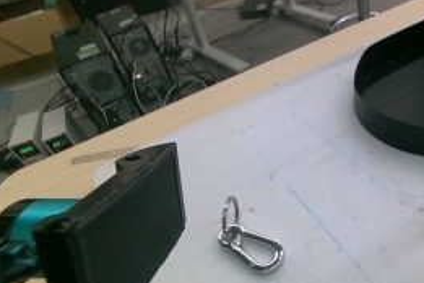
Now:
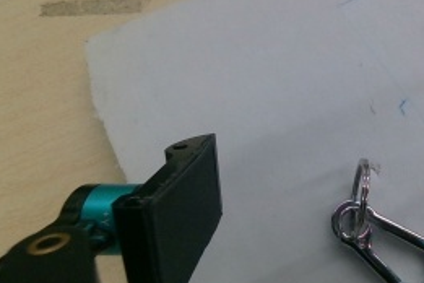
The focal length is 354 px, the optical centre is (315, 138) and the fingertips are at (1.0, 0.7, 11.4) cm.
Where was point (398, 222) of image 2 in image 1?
[258, 232]
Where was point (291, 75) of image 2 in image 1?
[209, 170]
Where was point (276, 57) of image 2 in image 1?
[203, 162]
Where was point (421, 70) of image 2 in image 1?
[285, 157]
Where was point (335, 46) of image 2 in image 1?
[237, 152]
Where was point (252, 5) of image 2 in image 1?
[193, 138]
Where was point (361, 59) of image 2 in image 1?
[251, 156]
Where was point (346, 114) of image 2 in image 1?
[238, 185]
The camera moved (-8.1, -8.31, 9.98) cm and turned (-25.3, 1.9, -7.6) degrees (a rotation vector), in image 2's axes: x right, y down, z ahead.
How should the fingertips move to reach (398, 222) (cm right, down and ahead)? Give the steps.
In image 1: (258, 232)
Lens distortion: small
Without the rotation = (258, 232) rotated by (25.3, -1.9, 7.6) degrees = (245, 64)
Disparity in y = 64 - 222 = -158 px
Pixels from centre = 64 - 138 = -74 px
Depth = (focal length * move down - pixels from centre * move ahead) / disparity = (354 * (-8.31) - (-74) * 9.98) / (-158) = (-2941.74 - (-738.52)) / (-158) = -2203.22 / (-158) = 13.9 cm
Right of the camera = (x - centre x) * depth / focal length = (398 - 315) * 13.9 / 354 = 3.3 cm
Down from the camera = (y - centre y) * depth / focal length = (222 - 138) * 13.9 / 354 = 3.3 cm
Offset = (right, down, depth) - fingertips = (3.3, 3.3, 13.9) - (1.0, 0.7, 11.4) = (2.3, 2.6, 2.5) cm
Would the fingertips close on that exact spot? no
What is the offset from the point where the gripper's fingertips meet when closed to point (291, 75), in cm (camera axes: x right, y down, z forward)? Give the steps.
In image 1: (209, 170)
Lens distortion: small
Without the rotation = (209, 170) rotated by (25.3, -1.9, 7.6) degrees = (195, -9)
Disparity in x = 195 - 291 = -96 px
Pixels from centre = 195 - 315 = -120 px
Depth = (focal length * move right - pixels from centre * move ahead) / disparity = (354 * (-8.1) - (-120) * 9.98) / (-96) = (-2867.4 - (-1197.6)) / (-96) = -1669.8 / (-96) = 17.4 cm
Right of the camera = (x - centre x) * depth / focal length = (291 - 315) * 17.4 / 354 = -1.2 cm
Down from the camera = (y - centre y) * depth / focal length = (75 - 138) * 17.4 / 354 = -3.1 cm
Offset = (right, down, depth) - fingertips = (-1.2, -3.1, 17.4) - (1.0, 0.7, 11.4) = (-2.2, -3.8, 6.0) cm
Would the fingertips close on that exact spot? no
